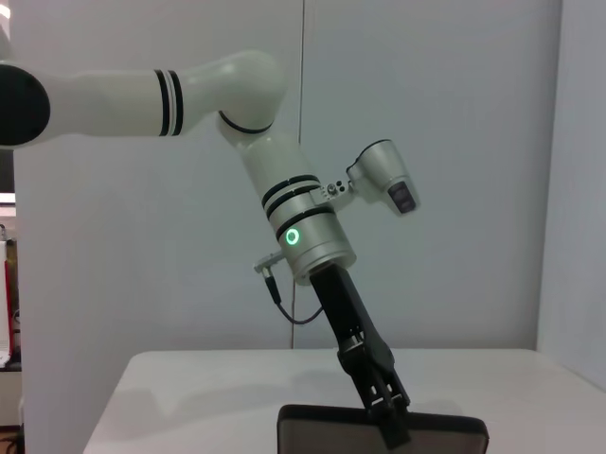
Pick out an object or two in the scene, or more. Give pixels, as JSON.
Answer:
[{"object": "case", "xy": [374, 430]}]

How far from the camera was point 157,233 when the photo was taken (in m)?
0.82

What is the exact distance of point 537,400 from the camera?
729 mm

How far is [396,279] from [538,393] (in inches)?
9.93

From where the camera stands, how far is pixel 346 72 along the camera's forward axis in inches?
32.40

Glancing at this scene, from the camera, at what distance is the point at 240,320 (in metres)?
0.86

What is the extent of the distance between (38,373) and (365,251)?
50.3cm

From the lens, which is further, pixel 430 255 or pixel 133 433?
pixel 430 255

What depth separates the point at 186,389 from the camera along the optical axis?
70.1cm

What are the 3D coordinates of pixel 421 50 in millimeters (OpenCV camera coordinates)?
(163, -259, 837)

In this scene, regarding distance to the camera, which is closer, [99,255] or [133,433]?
[133,433]

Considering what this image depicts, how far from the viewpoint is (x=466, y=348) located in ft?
3.04

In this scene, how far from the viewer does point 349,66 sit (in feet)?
2.70

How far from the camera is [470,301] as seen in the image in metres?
0.92

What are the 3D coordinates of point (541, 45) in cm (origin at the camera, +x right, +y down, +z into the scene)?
(34.8, -27.5, 86.9)

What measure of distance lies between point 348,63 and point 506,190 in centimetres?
31.7

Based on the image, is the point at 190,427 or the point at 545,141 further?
the point at 545,141

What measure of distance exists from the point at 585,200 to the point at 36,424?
84.7 cm
